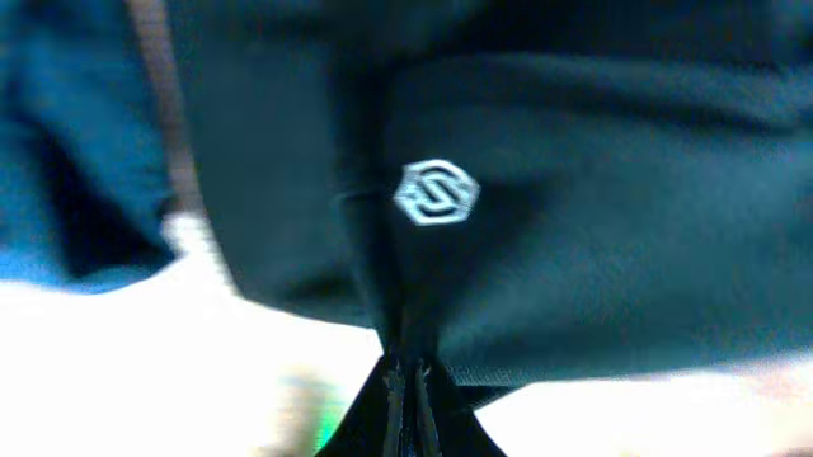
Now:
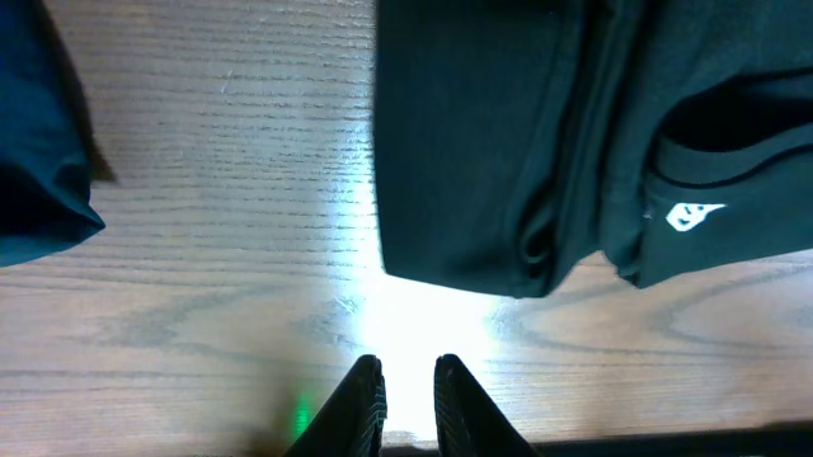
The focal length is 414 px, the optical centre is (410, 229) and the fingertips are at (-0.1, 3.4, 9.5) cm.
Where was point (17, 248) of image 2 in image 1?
[116, 275]
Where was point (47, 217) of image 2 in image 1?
[134, 248]
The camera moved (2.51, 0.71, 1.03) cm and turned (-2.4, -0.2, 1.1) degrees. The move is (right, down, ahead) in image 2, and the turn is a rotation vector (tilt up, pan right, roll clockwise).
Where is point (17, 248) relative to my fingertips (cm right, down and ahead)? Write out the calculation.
Same point in image 1: (116, 275)
Lens distortion: small
Without the rotation = (116, 275) rotated by (2.4, 0.2, -1.1) degrees = (120, 263)
Parallax in x = 120 - 17 = 103 px
Pixels from centre = 120 - 410 = -290 px
Depth = (focal length · move right - pixels from centre · move ahead) / parallax = (414 · 2.51 - (-290) · 1.03) / 103 = (1039.14 - (-298.7)) / 103 = 1337.84 / 103 = 13.0 cm
Right of the camera ≈ -12.5 cm
Down from the camera ≈ 0.6 cm
Offset = (right, down, depth) - fingertips = (-12.5, 0.6, 13.0) - (-0.1, 3.4, 9.5) = (-12.4, -2.8, 3.5) cm
Is that point where the fingertips would close? no
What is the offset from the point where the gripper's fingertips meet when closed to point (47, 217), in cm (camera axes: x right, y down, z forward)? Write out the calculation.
Same point in image 1: (134, 248)
Lens distortion: small
Without the rotation = (134, 248) rotated by (2.4, 0.2, -1.1) degrees = (137, 236)
Parallax in x = 137 - 47 = 90 px
Pixels from centre = 137 - 410 = -273 px
Depth = (focal length · move right - pixels from centre · move ahead) / parallax = (414 · 2.51 - (-273) · 1.03) / 90 = (1039.14 - (-281.19)) / 90 = 1320.33 / 90 = 14.7 cm
Right of the camera ≈ -13.1 cm
Down from the camera ≈ -0.4 cm
Offset = (right, down, depth) - fingertips = (-13.1, -0.4, 14.7) - (-0.1, 3.4, 9.5) = (-13.0, -3.8, 5.2) cm
Is that point where the fingertips would close? no
